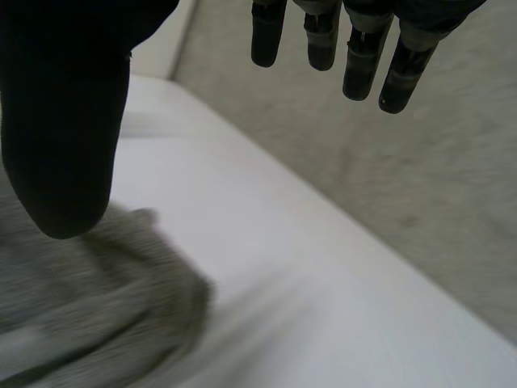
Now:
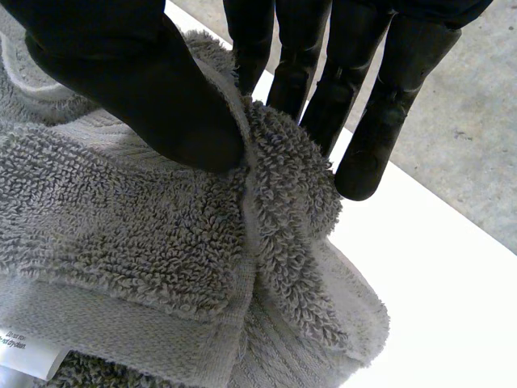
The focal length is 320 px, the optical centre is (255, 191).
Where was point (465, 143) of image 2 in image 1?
out of view
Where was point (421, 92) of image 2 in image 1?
[479, 236]
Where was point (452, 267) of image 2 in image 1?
out of view
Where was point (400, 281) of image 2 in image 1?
out of view
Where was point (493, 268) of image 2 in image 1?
out of view
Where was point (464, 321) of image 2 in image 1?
out of view
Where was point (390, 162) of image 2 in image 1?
[450, 297]
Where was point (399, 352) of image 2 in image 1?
out of view
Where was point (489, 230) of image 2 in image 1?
out of view
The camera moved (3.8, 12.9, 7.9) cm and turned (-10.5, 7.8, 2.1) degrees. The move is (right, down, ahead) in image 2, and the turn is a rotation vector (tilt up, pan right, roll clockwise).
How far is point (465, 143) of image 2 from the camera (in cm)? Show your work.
Same point in image 1: out of view, so can't triangulate
Depth by eye ≈ 54.2 cm
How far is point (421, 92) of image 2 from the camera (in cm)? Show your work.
Same point in image 1: (479, 236)
Lens distortion: small
Corrected for the turn = (479, 236) rotated by (10.5, -7.8, -2.1) degrees = (419, 169)
Parallax in y = 169 − 92 = 77 px
Pixels from centre = 169 − 191 = -22 px
Depth = (focal length × move down − pixels from centre × move ahead) ÷ parallax = (320 × 12.9 − (-22) × 7.9) ÷ 77 = (4128 − (-173.8)) ÷ 77 = 4301.8 ÷ 77 = 55.9 cm
